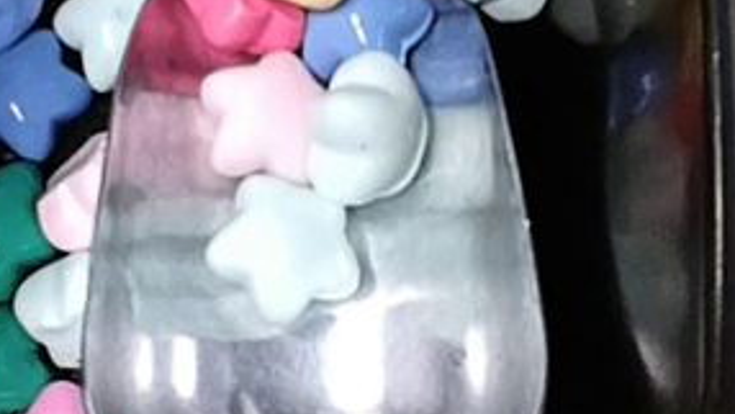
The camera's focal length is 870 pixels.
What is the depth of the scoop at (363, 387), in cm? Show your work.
Real size ≈ 5.6 cm
Edge pixels: (84, 362), (540, 403)
Apparent size = √((540 - 84)² + (403 - 362)²) = 458 px
Distance = focal length × real size / apparent size = 870 × 5.6 / 458 = 10.6 cm
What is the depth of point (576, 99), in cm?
12.6
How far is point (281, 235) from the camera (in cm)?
11.5
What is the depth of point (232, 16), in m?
0.13
